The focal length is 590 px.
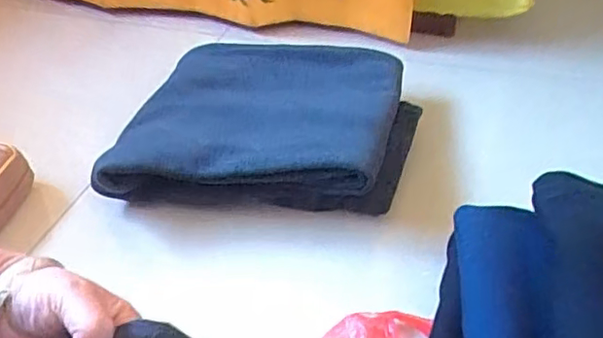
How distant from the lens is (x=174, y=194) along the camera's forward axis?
26.85 inches

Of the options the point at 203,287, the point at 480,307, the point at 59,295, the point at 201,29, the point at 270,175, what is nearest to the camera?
the point at 59,295

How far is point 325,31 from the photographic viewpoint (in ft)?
3.42

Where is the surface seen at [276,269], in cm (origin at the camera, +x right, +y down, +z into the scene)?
(-2.9, 11.9, 69.3)

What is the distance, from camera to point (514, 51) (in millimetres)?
997

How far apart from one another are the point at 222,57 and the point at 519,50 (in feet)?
1.66

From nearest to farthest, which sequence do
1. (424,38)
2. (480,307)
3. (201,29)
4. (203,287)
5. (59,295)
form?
1. (59,295)
2. (480,307)
3. (203,287)
4. (424,38)
5. (201,29)

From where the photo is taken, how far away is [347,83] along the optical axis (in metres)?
0.82

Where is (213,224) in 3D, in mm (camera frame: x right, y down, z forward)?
(-106, 67, 707)

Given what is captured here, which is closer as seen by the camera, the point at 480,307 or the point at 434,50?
the point at 480,307

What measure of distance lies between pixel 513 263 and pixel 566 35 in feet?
2.02

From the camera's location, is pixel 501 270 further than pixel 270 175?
No

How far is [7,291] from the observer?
0.35 metres

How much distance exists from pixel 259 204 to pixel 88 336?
379 millimetres

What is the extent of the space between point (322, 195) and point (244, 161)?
3.77 inches

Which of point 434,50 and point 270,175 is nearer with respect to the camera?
point 270,175

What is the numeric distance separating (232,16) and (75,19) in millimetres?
385

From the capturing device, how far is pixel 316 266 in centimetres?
68.3

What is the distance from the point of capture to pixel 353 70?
2.716ft

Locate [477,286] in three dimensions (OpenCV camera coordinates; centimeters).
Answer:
(14.7, 9.8, 49.3)

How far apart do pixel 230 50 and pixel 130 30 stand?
37.1 centimetres

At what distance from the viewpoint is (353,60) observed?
2.724 feet

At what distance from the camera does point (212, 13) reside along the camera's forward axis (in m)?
1.05
